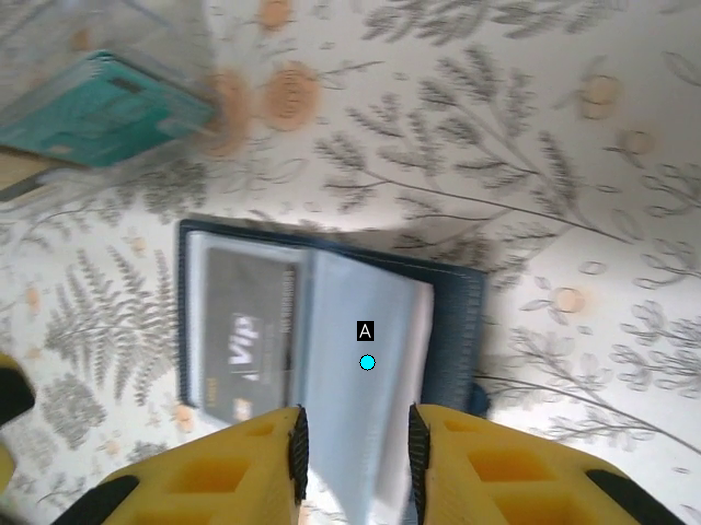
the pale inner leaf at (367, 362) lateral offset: right 0.004 metres
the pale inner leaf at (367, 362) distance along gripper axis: 0.056 metres
